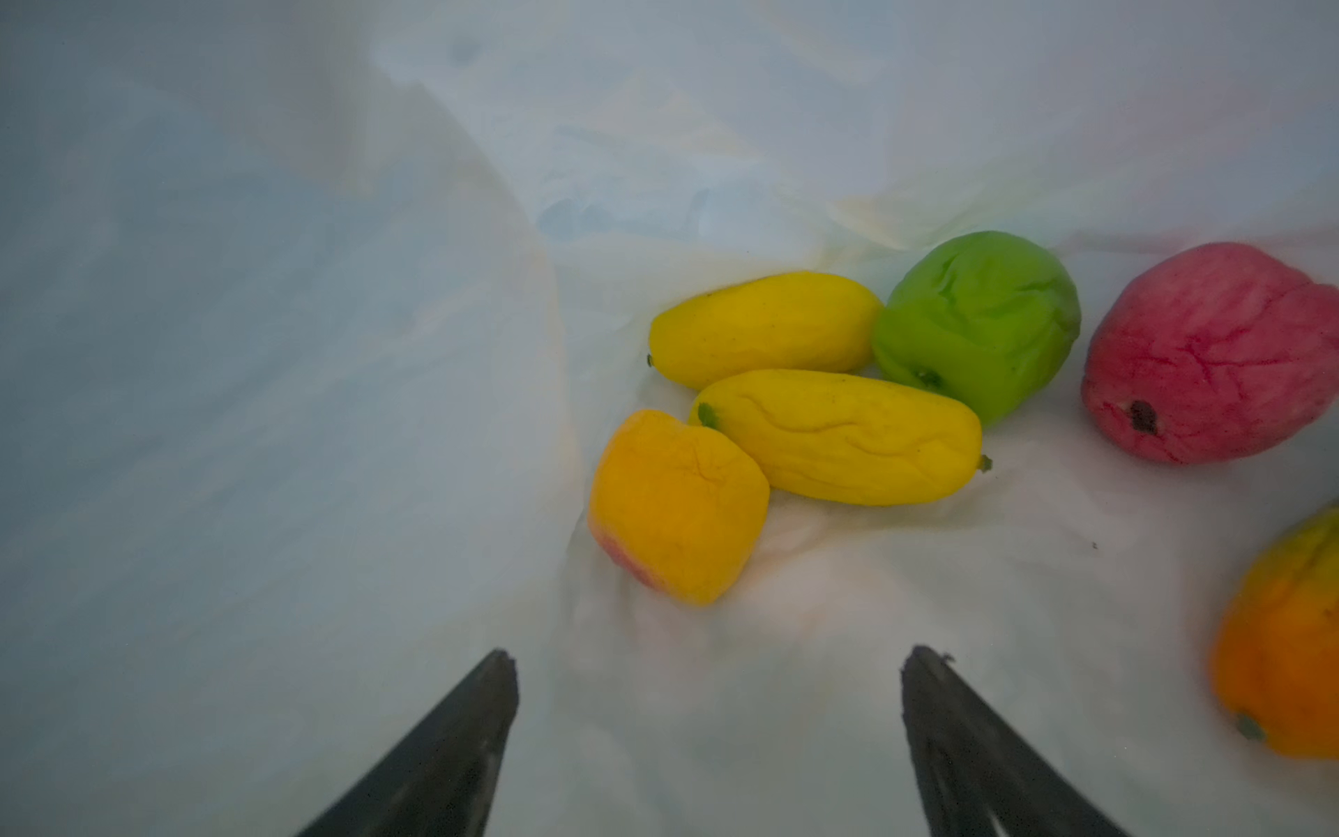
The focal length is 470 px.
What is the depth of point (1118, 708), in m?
0.148
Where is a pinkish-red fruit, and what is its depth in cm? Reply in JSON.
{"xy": [1211, 373], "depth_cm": 15.6}
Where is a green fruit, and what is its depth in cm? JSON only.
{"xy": [978, 321], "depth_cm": 17.8}
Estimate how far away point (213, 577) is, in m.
0.256
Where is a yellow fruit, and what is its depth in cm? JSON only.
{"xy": [844, 437], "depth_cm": 18.2}
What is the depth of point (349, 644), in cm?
21.5
